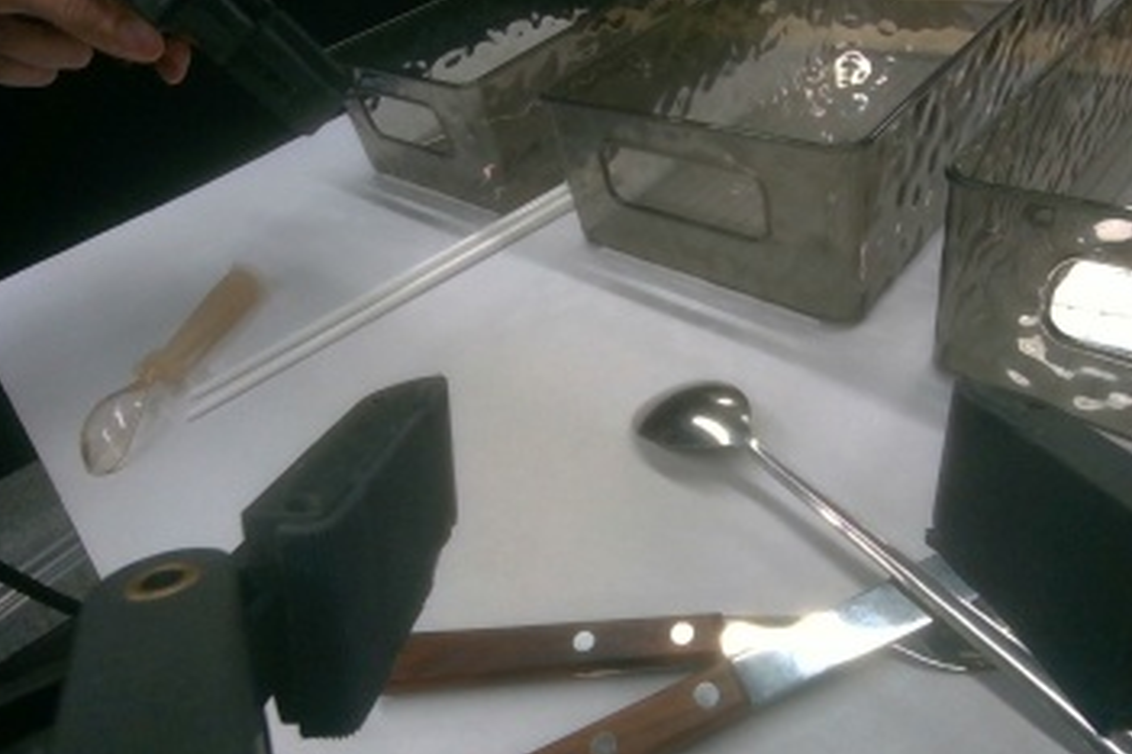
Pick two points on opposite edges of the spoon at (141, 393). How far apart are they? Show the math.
Physical size ≈ 12.4 cm
Edge pixels: (83, 465), (243, 271)
Size in the image = √((243 − 83)² + (465 − 271)²) = 251 px
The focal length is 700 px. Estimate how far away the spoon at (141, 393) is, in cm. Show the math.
Depth = focal length × physical size / size in the image = 700 × 12.4 / 251 = 34.6 cm
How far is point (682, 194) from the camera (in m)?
0.292
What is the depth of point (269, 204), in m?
0.464
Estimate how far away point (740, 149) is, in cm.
24.5
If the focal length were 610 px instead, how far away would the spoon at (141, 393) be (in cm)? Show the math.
Depth = focal length × physical size / size in the image = 610 × 12.4 / 251 = 30.1 cm
